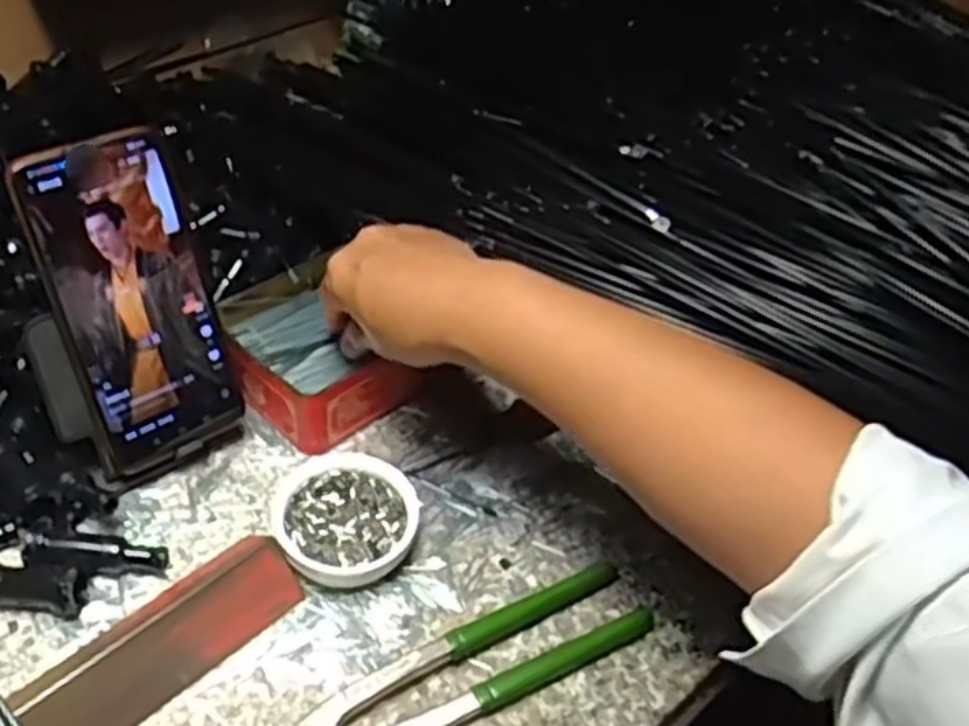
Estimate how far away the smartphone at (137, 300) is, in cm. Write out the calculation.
Opposite edges: (74, 142), (177, 454)
Real span across the line of sight ≈ 16.8 cm
Span in the image = sqrt((177 - 74)^2 + (454 - 142)^2) = 329 px
Focal length ≈ 920 px
Distance = focal length * real span / span in the image = 920 * 16.8 / 329 = 47.0 cm
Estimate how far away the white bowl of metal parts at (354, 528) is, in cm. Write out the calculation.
Opposite edges: (269, 519), (420, 519)
Real span across the line of sight ≈ 7.8 cm
Span in the image = 420 - 269 = 151 px
Distance = focal length * real span / span in the image = 920 * 7.8 / 151 = 47.5 cm
